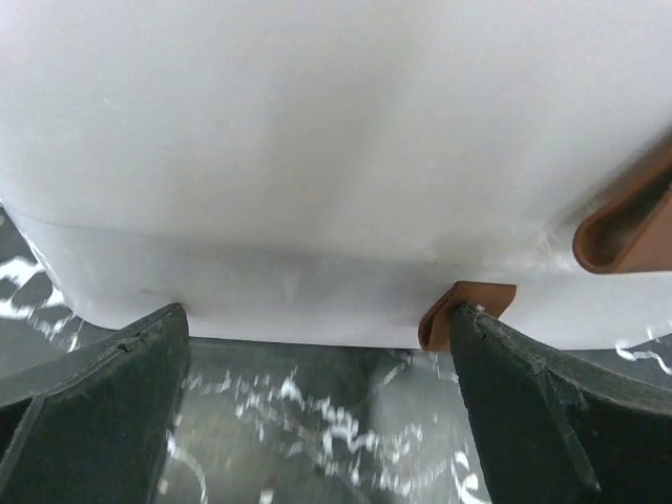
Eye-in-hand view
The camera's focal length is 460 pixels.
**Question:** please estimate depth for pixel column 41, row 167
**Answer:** 8.7 centimeters.

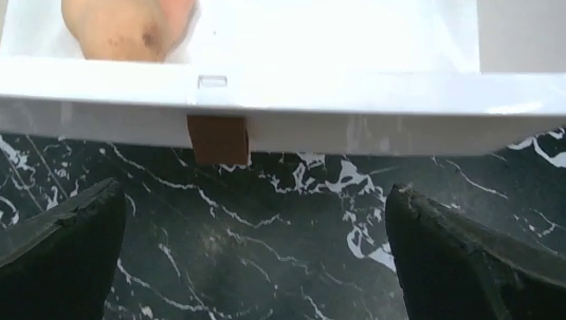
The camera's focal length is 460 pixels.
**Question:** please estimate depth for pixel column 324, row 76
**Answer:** 14.2 centimeters.

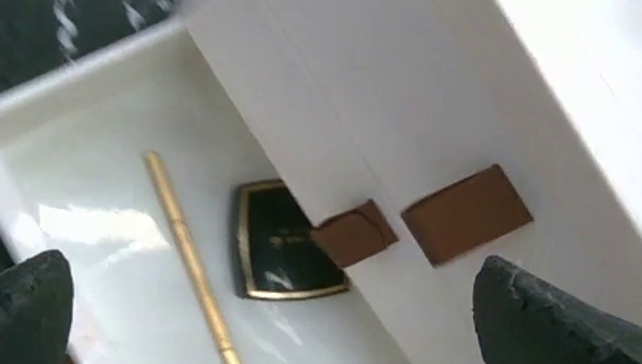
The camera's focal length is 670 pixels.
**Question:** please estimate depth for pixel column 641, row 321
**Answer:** 19.3 centimeters.

